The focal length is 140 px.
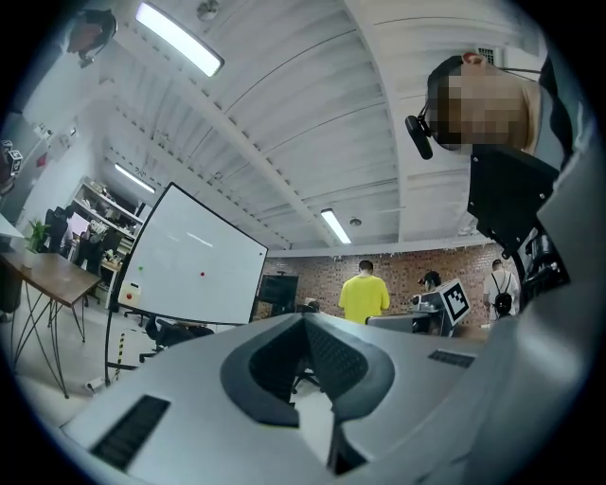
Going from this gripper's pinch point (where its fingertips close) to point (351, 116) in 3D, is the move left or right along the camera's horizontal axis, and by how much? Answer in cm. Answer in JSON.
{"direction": "right", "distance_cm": 55.1}

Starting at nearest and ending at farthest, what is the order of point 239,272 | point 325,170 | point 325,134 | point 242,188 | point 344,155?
point 239,272, point 325,134, point 344,155, point 325,170, point 242,188

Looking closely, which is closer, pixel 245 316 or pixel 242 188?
pixel 245 316

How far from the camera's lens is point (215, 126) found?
1427mm

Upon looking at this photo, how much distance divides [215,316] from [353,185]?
9.022 feet

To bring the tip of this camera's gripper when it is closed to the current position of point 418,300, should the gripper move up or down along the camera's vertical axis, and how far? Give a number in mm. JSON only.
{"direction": "down", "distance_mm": 75}

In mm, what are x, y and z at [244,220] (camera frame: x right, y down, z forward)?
(-1772, -546, 3915)

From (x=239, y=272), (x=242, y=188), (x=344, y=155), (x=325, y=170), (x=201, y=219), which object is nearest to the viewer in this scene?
(x=201, y=219)

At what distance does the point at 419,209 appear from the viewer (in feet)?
8.494

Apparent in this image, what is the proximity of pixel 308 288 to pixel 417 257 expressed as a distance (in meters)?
3.125

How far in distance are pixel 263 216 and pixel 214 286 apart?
290.7cm

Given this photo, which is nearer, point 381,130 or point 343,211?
point 381,130

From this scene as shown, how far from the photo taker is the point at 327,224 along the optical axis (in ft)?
12.082

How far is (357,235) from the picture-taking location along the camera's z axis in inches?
157.53

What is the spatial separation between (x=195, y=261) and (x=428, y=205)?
3858 mm

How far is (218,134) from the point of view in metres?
1.738

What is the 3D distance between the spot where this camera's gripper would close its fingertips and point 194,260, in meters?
1.326

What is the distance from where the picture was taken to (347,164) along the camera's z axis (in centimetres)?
205.5

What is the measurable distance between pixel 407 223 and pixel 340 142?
2.574 metres

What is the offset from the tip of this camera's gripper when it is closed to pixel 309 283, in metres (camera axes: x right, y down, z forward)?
(0.084, 1.304, 4.106)

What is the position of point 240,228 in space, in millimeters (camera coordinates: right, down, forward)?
(-2263, -360, 4697)

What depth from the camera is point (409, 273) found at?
3.002 m

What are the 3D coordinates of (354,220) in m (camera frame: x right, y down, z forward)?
(0.924, -0.361, 2.628)

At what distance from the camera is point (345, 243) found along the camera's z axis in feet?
13.848

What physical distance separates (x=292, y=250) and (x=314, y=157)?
3.574 meters

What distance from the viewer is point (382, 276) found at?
330.6 cm

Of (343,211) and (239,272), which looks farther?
(343,211)
